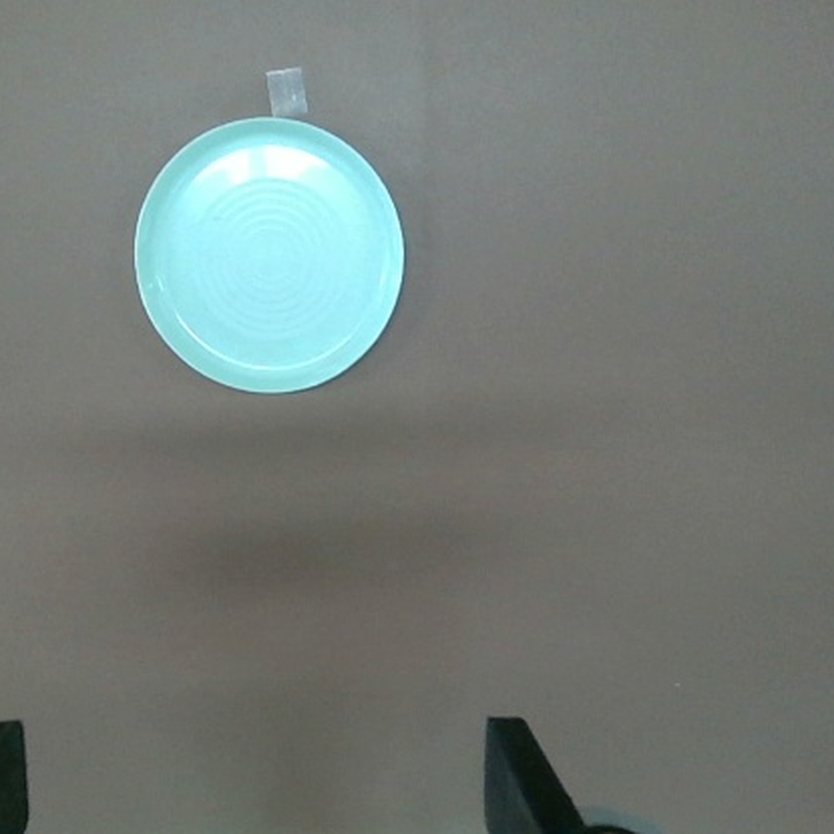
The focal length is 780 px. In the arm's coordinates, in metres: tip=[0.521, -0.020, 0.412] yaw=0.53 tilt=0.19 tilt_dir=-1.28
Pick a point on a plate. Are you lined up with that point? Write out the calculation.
Plate: at (270, 232)
Spot straight below the gripper: (316, 375)
Error right in the picture ~ -0.031 m
Error up in the picture ~ 0.100 m
Picture right, in the arm's axes = (cos(yaw), sin(yaw)) = (cos(0.53), sin(0.53)) = (0.863, 0.506)
Picture up, in the arm's axes = (-sin(yaw), cos(yaw)) = (-0.506, 0.863)
Move = error right * picture right + error up * picture up = -0.031 * (0.863, 0.506) + 0.100 * (-0.506, 0.863) = (-0.077, 0.071) m
Goal = tip + move = (0.521, -0.020) + (-0.077, 0.071) = (0.444, 0.051) m
Distance to move = sqrt((-0.077)**2 + 0.071**2) = 0.105 m
Lined up (within 0.02 m)? 0.105 >= 0.02, so no
